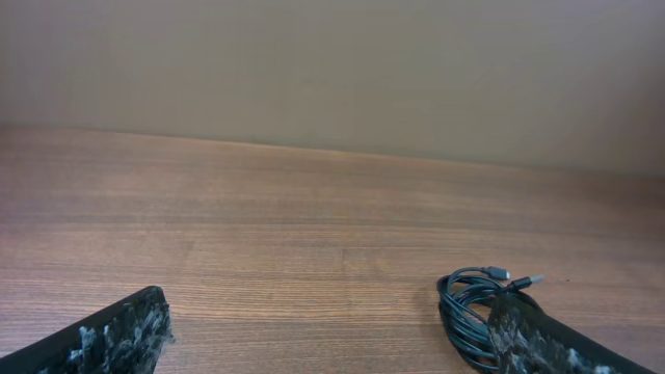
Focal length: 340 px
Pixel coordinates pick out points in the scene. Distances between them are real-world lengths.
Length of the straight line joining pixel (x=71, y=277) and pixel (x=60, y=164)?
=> About 9.4 in, straight-line.
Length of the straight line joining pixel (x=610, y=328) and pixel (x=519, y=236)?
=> About 5.9 in, straight-line.
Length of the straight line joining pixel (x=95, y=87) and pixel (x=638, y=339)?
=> About 31.0 in, straight-line.
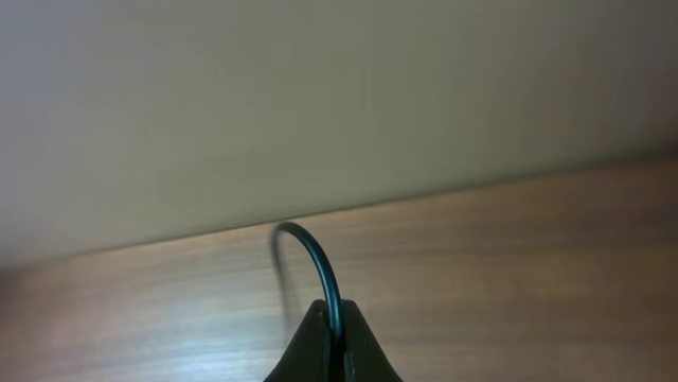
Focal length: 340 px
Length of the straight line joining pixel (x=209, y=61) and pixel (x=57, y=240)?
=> About 25.0 in, straight-line.
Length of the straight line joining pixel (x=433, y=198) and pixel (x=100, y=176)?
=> About 22.3 in, straight-line.
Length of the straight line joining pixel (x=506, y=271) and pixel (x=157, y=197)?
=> About 23.2 in, straight-line.
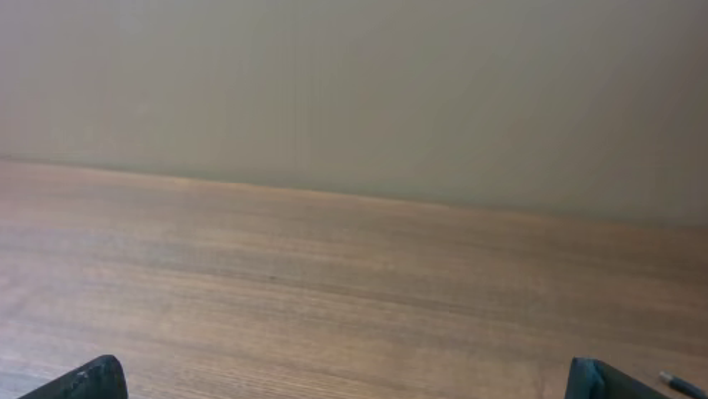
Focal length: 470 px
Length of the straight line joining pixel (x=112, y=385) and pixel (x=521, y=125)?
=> About 22.3 in, straight-line.
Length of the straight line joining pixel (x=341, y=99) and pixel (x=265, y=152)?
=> About 5.4 in, straight-line.
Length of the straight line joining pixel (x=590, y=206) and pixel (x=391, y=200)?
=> About 10.2 in, straight-line.
